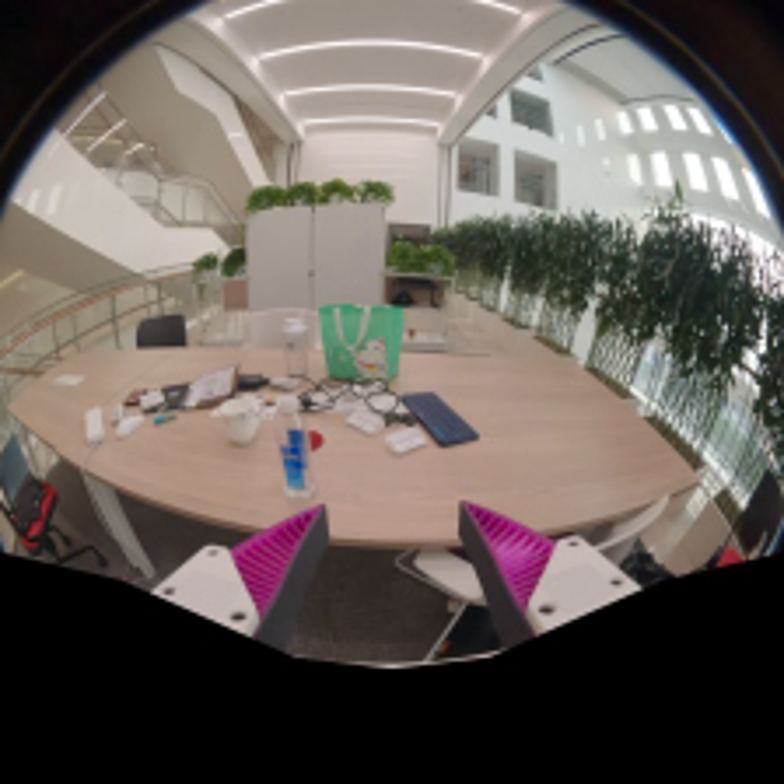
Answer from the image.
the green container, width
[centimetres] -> 26.7
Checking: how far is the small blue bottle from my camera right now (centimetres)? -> 52.4
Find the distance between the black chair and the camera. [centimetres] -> 169.0
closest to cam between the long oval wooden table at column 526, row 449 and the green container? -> long oval wooden table
